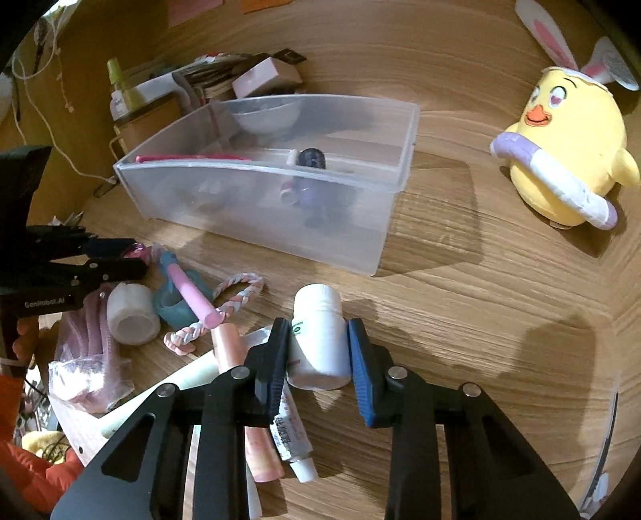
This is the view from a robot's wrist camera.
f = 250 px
For the white toothpaste tube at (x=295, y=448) versus the white tape roll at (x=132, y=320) in the camera frame, the vertical direction is down.
Horizontally in the image, the white tape roll is, relative to the white pill bottle, to the left.
The photo shows the white toothpaste tube, relative to the white tape roll, on the right.
The answer for where the white toothpaste tube is vertically in the image relative to the white pill bottle is down.
